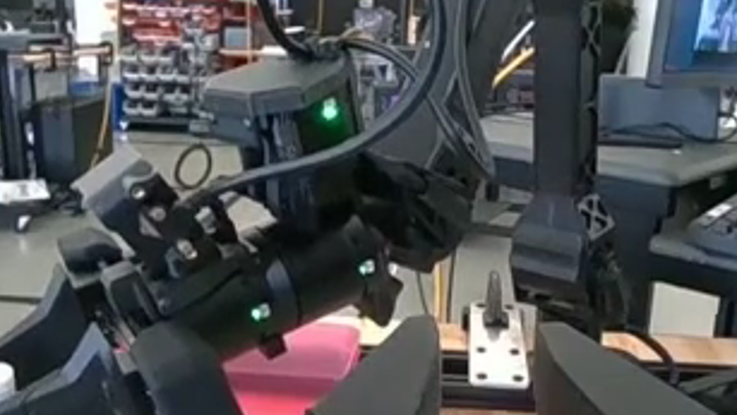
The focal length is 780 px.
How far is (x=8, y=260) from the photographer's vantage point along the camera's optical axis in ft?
11.26

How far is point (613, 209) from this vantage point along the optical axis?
92.9cm

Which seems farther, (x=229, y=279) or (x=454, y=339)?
(x=454, y=339)

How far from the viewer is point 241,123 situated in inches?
14.15

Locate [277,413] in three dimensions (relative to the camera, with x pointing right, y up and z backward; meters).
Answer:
(-0.072, -0.166, -0.629)

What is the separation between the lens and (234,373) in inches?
26.14

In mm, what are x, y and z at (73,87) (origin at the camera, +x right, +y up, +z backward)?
(-1635, 667, -4432)

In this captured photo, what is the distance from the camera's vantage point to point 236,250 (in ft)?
1.18

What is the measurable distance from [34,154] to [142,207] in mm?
4205

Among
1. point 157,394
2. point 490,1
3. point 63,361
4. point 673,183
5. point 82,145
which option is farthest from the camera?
point 82,145

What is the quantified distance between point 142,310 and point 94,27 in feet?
18.49

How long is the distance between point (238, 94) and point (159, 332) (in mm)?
110

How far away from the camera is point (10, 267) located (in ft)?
11.05

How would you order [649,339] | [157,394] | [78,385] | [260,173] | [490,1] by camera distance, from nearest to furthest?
[157,394]
[78,385]
[260,173]
[490,1]
[649,339]

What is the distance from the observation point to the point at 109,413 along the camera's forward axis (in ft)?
1.07

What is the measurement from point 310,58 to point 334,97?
0.04m

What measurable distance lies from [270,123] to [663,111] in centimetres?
90.0

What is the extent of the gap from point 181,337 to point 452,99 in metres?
0.21

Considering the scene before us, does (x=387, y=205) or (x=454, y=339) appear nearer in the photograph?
(x=387, y=205)

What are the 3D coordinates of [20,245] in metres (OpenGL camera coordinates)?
(-1.585, -0.177, -3.647)

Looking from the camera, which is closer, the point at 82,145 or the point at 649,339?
the point at 649,339

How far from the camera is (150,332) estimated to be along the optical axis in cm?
31.8

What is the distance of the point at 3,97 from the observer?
4028 millimetres
